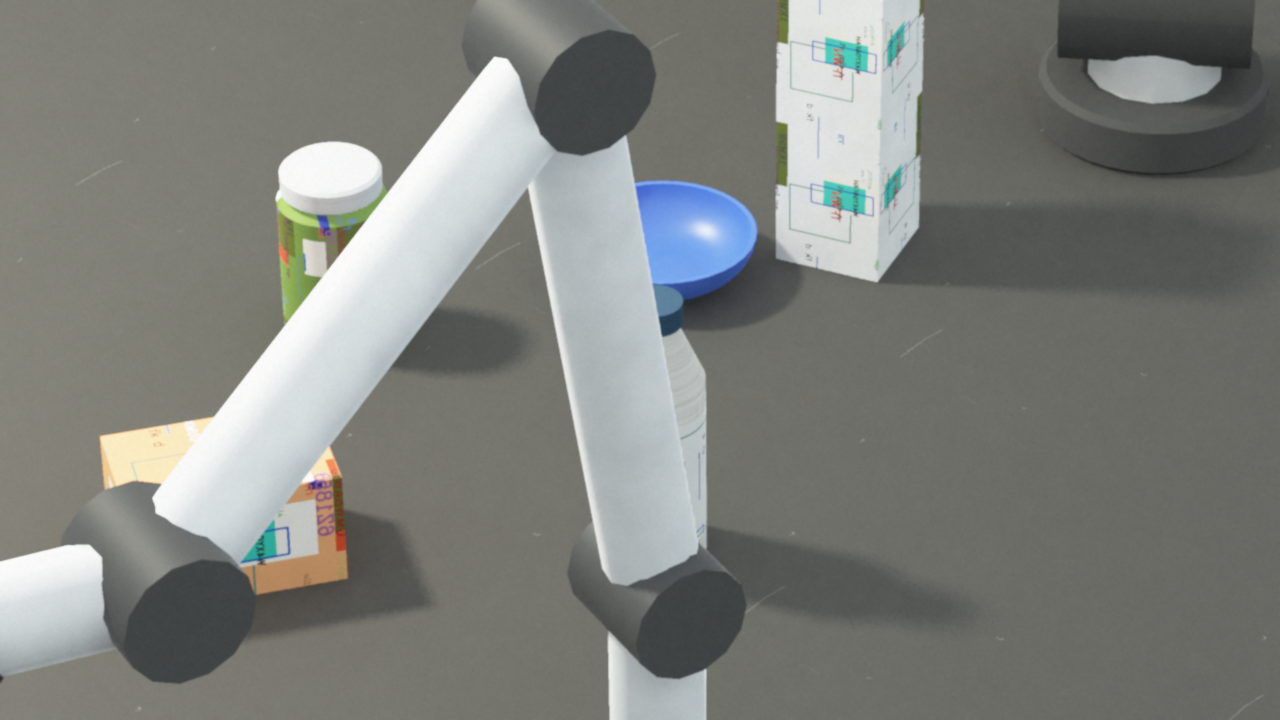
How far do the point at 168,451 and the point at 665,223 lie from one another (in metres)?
0.41

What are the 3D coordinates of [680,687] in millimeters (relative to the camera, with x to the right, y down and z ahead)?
(19, 153, 2248)

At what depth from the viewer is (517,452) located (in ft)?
8.69

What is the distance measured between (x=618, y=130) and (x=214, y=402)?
0.69 m

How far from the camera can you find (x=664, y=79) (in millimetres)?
2977

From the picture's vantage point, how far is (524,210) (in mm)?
2853

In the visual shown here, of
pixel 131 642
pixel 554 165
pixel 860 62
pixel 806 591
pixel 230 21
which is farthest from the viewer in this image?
pixel 230 21

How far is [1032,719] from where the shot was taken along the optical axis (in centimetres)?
244.8

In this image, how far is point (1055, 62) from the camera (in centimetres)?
292.0

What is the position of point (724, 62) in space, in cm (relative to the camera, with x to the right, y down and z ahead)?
(5.2, -18.5, 299.3)

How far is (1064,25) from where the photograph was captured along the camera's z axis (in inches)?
112.02

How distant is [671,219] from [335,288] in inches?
33.05

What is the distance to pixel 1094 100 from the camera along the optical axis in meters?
2.88

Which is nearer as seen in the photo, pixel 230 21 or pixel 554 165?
pixel 554 165

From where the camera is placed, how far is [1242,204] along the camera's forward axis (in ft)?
9.35

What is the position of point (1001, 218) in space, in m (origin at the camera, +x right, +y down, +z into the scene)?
(0.213, -0.083, 2.840)

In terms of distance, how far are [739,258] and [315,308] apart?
2.568ft

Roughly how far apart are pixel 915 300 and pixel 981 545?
23.9 centimetres

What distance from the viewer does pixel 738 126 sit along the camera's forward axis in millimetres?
2929

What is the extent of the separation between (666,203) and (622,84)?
78.7cm

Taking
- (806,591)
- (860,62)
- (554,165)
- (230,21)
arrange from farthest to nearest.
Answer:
(230,21)
(860,62)
(806,591)
(554,165)

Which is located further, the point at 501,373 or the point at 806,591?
the point at 501,373
